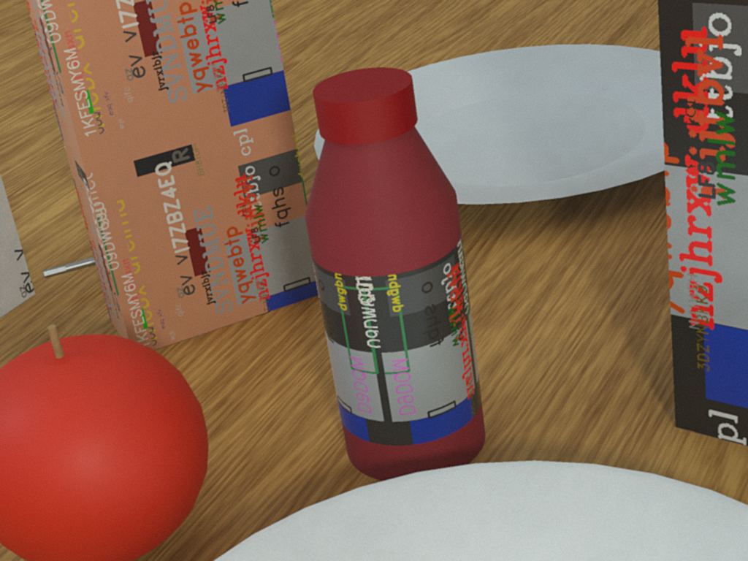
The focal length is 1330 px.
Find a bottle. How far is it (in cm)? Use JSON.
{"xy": [391, 281], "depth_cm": 39.8}
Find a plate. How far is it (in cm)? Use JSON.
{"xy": [541, 120], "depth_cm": 68.7}
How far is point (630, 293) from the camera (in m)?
0.523
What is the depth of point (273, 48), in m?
0.507
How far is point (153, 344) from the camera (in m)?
0.533
